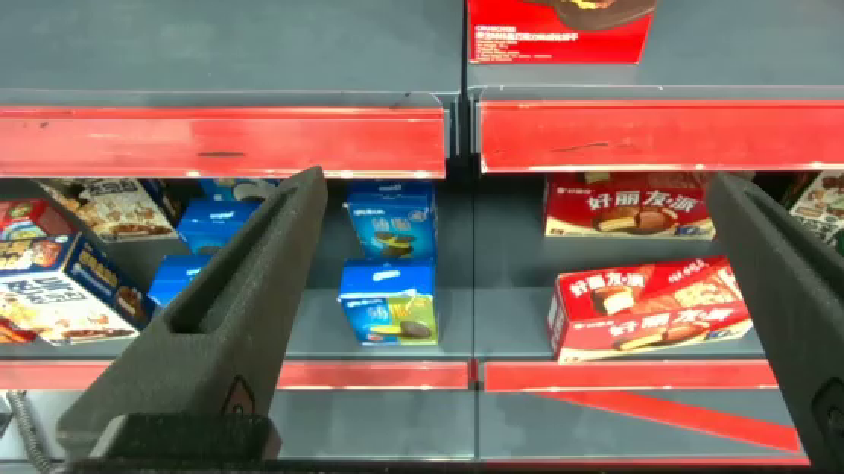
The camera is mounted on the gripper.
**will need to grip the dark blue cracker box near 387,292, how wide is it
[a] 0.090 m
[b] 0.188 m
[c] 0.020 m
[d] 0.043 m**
a

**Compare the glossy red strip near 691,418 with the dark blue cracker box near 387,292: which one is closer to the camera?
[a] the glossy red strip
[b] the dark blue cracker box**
b

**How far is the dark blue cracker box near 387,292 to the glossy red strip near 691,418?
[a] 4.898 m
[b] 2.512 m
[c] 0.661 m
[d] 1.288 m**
c

